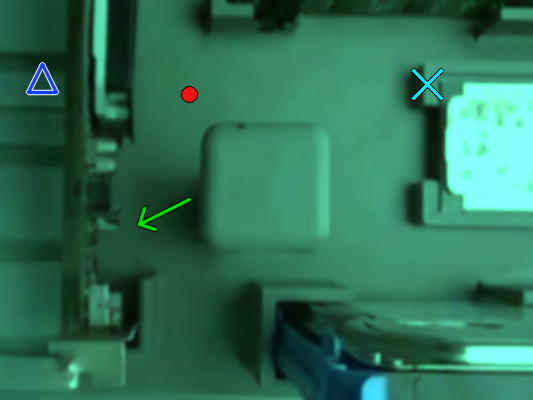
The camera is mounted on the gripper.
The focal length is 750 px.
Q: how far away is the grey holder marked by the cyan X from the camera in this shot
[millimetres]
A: Approximately 307 millimetres.
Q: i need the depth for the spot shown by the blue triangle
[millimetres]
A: 309 millimetres.
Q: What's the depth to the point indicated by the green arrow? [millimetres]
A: About 305 millimetres.
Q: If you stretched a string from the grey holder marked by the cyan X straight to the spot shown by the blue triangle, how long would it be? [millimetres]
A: Roughly 156 millimetres.
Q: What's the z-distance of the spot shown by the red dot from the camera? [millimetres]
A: Roughly 311 millimetres from the viewpoint.
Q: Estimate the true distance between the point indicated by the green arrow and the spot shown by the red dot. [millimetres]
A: I'd say 57 millimetres.
